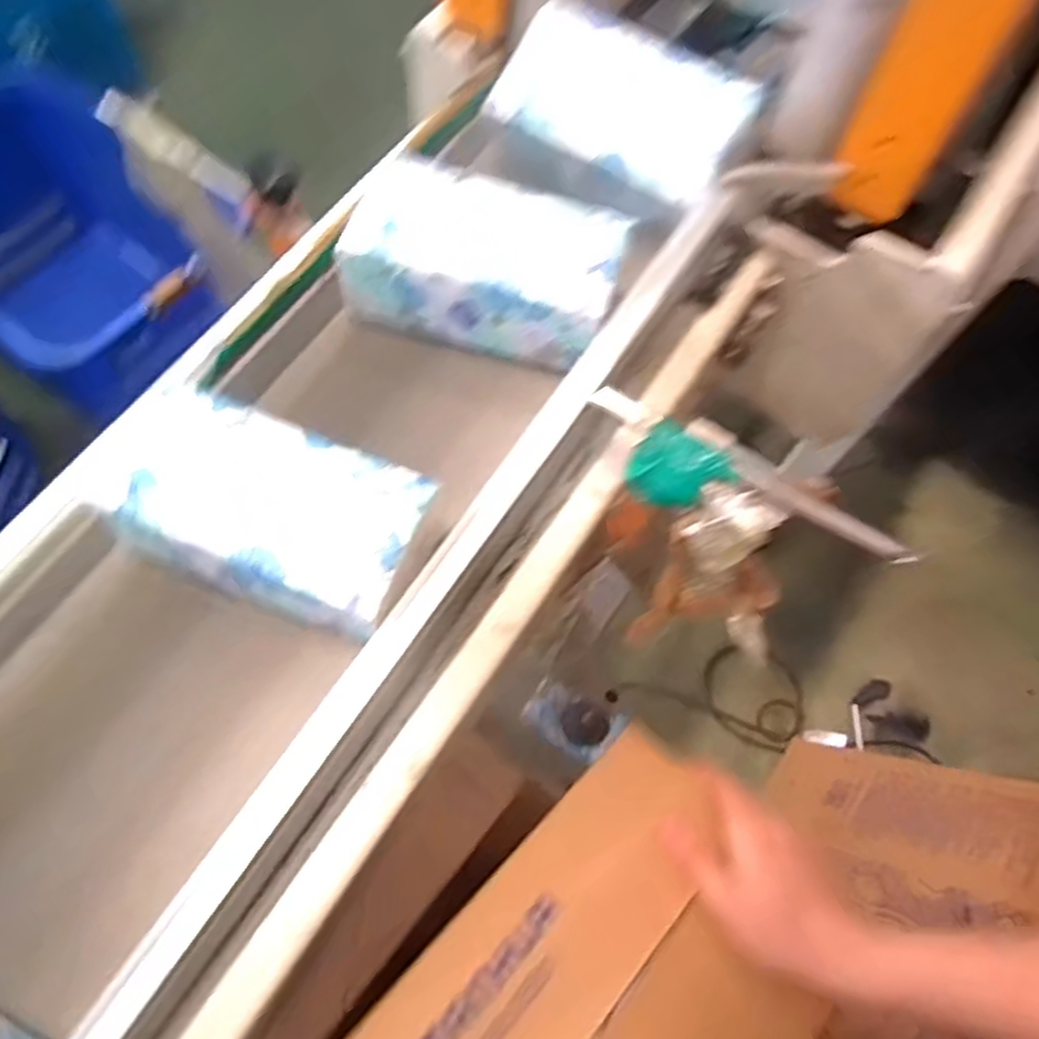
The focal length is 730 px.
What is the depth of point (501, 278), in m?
0.460
